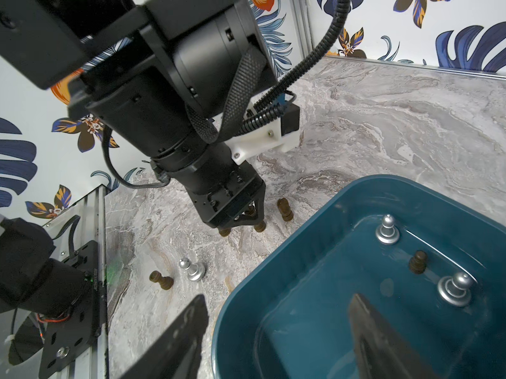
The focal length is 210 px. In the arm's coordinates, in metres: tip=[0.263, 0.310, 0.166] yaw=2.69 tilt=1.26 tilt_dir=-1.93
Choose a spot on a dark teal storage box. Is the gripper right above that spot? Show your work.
Dark teal storage box: pixel (347, 193)
Spot straight below the gripper: (325, 362)
Offset right in the image ≈ 0.051 m
Offset up in the image ≈ 0.136 m
Image right, in the arm's axes = (cos(yaw), sin(yaw)) = (cos(2.69), sin(2.69)) = (-0.900, 0.436)
Image up, in the arm's axes = (-sin(yaw), cos(yaw)) = (-0.436, -0.900)
Move = offset right * image right + offset up * image up = 0.051 * (-0.900, 0.436) + 0.136 * (-0.436, -0.900) = (-0.105, -0.100) m
Target = tip + move = (0.263, 0.310) + (-0.105, -0.100) = (0.158, 0.210) m
Length of the move = sqrt((-0.105)^2 + (-0.100)^2) = 0.145 m
Lined up (within 0.02 m)? 0.145 >= 0.02, so no
